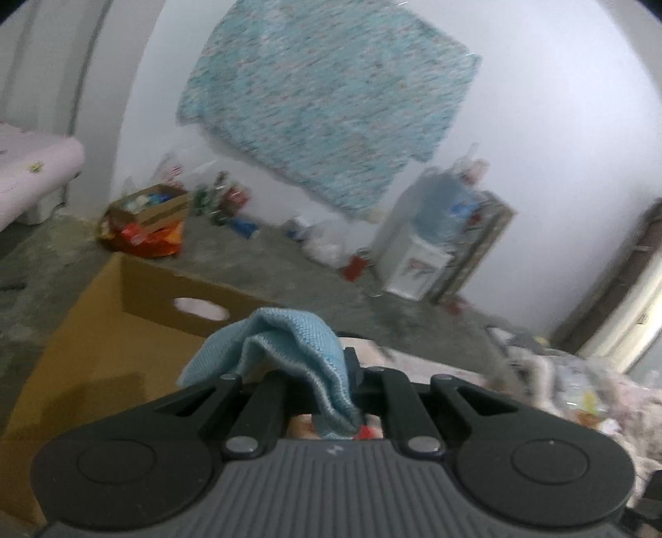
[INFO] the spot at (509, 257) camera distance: 7 feet
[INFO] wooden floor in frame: False
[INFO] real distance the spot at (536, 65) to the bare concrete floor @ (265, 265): 7 feet
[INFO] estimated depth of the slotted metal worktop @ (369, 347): Not visible
